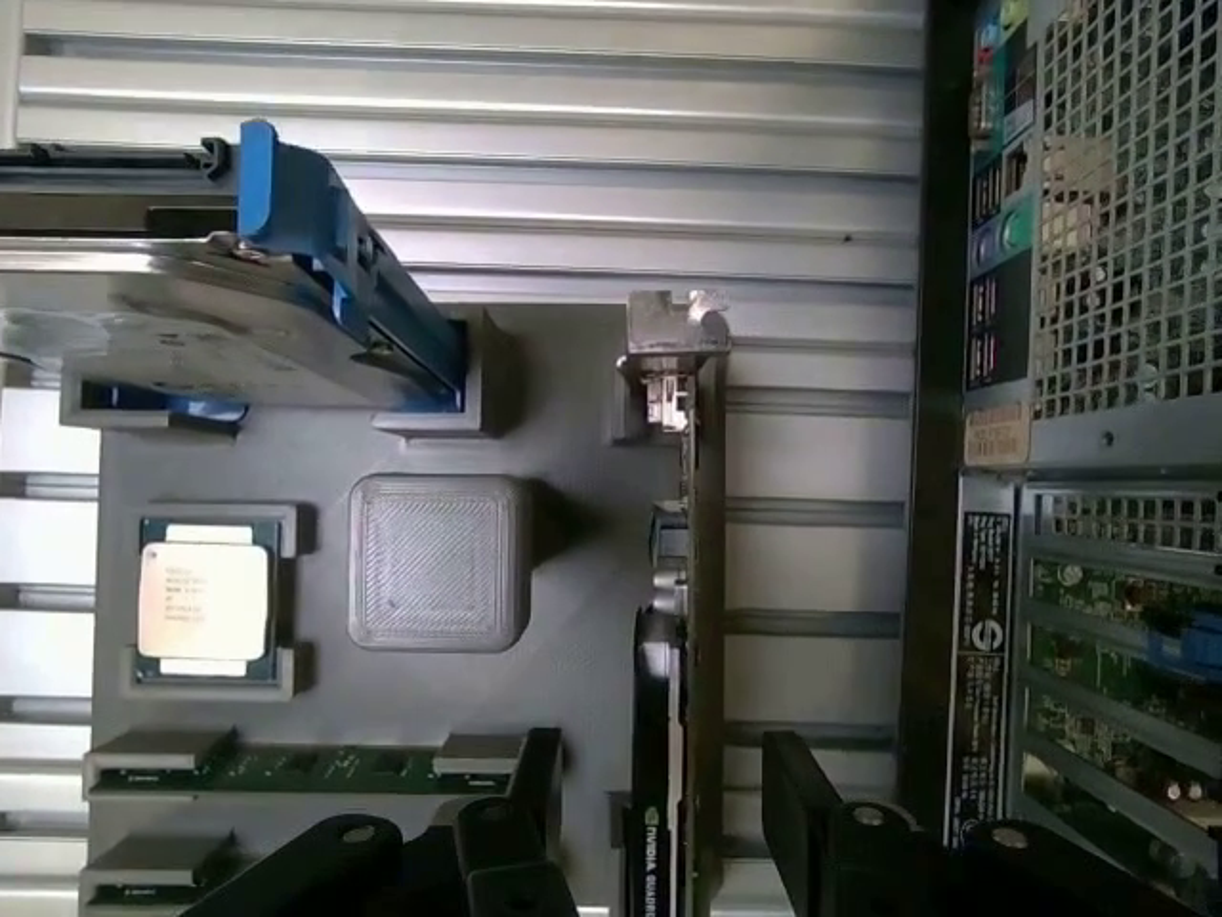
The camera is 263 millimeters above the table.
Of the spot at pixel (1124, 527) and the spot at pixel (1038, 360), the spot at pixel (1038, 360) is lower.
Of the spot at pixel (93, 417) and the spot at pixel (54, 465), the spot at pixel (93, 417) is higher.
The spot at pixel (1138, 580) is 82 millimeters above the table.
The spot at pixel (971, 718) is 16 millimeters above the table.
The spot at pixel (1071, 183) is 72 millimeters above the table.
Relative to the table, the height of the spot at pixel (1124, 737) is 73 millimeters.
